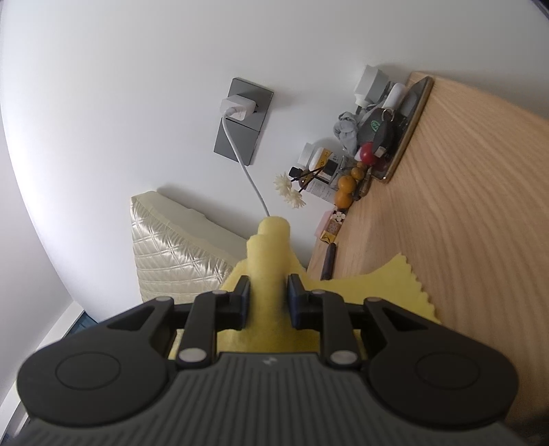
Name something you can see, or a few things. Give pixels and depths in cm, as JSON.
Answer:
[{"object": "rolled yellow cloth", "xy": [269, 261], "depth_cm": 13.2}]

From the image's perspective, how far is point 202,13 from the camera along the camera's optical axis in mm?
355

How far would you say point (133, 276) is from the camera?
40.56 inches

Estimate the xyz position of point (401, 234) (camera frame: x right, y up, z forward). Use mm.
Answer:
(102, -10, 175)

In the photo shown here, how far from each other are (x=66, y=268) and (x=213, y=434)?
2.188 meters

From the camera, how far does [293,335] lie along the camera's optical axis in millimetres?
105

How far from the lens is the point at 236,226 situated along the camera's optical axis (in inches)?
25.41

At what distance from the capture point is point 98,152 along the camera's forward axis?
0.664 m

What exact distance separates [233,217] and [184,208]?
13.7cm

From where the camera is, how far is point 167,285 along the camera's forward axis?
0.689 m

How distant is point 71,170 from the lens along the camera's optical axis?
2.533 ft

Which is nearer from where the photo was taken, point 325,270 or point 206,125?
point 325,270

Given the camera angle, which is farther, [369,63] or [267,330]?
[369,63]

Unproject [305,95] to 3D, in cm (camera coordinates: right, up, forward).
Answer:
(6.6, 21.7, 40.8)

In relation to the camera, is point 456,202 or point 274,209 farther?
point 274,209

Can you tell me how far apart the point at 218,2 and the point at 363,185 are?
415mm

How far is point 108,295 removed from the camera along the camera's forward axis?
1367 millimetres

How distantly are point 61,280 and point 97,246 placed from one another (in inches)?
61.02
